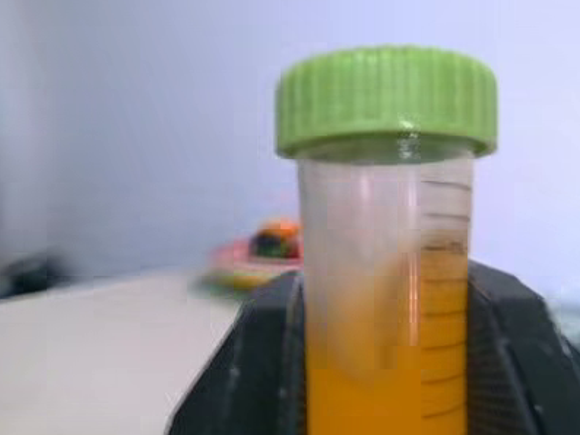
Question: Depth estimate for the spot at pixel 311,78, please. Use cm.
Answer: 7.6 centimeters

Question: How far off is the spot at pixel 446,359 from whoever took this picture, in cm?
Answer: 7.9 centimeters

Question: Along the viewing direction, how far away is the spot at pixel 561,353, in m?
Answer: 0.066 meters

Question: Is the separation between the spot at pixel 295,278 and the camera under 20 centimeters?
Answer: yes

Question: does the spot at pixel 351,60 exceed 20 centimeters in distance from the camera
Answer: no

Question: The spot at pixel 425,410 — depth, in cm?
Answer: 7.8 centimeters

